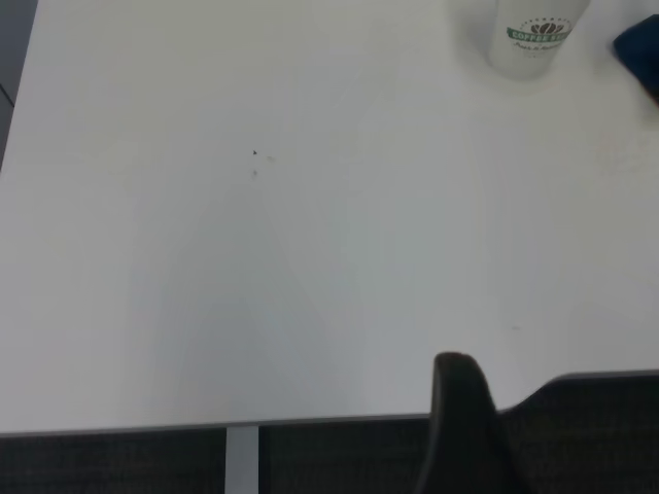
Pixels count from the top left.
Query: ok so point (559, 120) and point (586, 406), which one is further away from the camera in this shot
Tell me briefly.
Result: Of point (559, 120) and point (586, 406), the camera is farther from point (586, 406).
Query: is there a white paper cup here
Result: yes
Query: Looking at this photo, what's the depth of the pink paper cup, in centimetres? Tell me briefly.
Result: I don't see any pink paper cup in this image.
